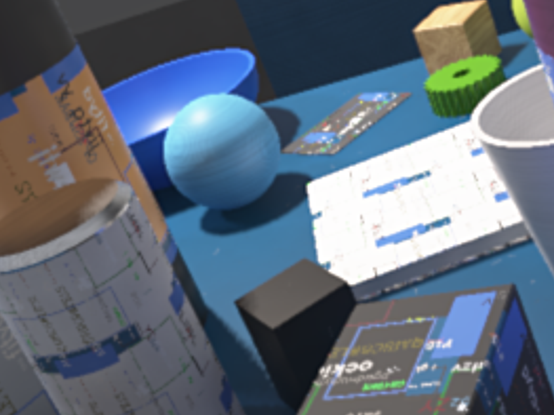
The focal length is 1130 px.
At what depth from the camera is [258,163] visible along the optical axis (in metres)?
0.68

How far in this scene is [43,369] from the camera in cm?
44.7

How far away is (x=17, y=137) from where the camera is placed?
517 millimetres

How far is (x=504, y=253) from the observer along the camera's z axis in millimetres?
535

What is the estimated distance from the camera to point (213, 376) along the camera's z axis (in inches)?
18.44
